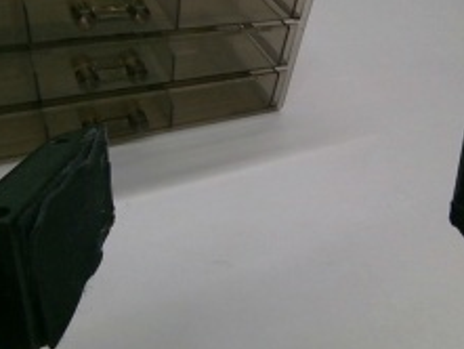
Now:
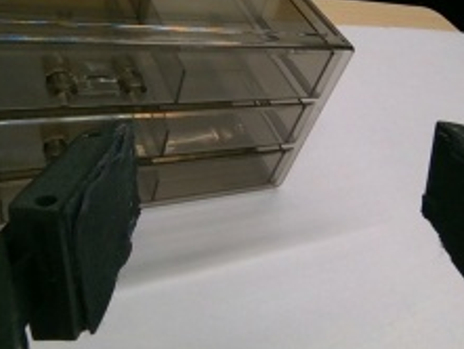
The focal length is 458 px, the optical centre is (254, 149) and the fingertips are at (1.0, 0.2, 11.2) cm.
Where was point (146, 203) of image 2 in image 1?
[165, 128]
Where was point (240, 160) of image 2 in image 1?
[240, 84]
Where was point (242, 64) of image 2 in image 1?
out of view
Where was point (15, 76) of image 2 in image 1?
[43, 8]
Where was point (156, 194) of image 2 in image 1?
[173, 119]
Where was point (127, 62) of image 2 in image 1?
out of view
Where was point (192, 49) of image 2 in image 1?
out of view
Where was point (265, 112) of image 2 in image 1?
[251, 35]
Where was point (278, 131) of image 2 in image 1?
[268, 53]
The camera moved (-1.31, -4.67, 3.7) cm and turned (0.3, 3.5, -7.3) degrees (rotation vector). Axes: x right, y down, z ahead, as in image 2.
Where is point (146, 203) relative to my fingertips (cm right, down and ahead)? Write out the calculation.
In image 1: (165, 128)
Lens distortion: small
With the camera's turn undone = (165, 128) rotated by (-0.3, -3.5, 7.3) degrees = (139, 117)
Disparity in y = 117 − 203 = -86 px
Pixels from centre = 117 − 149 = -32 px
Depth = (focal length × move down − pixels from centre × move ahead) / disparity = (458 × (-4.67) − (-32) × 3.7) / (-86) = (-2138.86 − (-118.4)) / (-86) = -2020.46 / (-86) = 23.5 cm
Right of the camera = (x − centre x) × depth / focal length = (146 − 254) × 23.5 / 458 = -5.5 cm
Down from the camera = (y − centre y) × depth / focal length = (203 − 149) × 23.5 / 458 = 2.8 cm
From the fingertips = (right, down, depth) − fingertips = (-5.5, 2.8, 23.5) − (1.0, 0.2, 11.2) = (-6.5, 2.6, 12.3) cm
Between the fingers? no
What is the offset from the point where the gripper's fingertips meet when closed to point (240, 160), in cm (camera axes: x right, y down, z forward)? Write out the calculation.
In image 1: (240, 84)
Lens distortion: small
With the camera's turn undone = (240, 84) rotated by (-0.3, -3.5, 7.3) degrees = (220, 83)
Disparity in y = 83 − 160 = -77 px
Pixels from centre = 83 − 149 = -66 px
Depth = (focal length × move down − pixels from centre × move ahead) / disparity = (458 × (-4.67) − (-66) × 3.7) / (-77) = (-2138.86 − (-244.2)) / (-77) = -1894.66 / (-77) = 24.6 cm
Right of the camera = (x − centre x) × depth / focal length = (240 − 254) × 24.6 / 458 = -0.8 cm
Down from the camera = (y − centre y) × depth / focal length = (160 − 149) × 24.6 / 458 = 0.6 cm
From the fingertips = (right, down, depth) − fingertips = (-0.8, 0.6, 24.6) − (1.0, 0.2, 11.2) = (-1.8, 0.4, 13.4) cm
Between the fingers? no
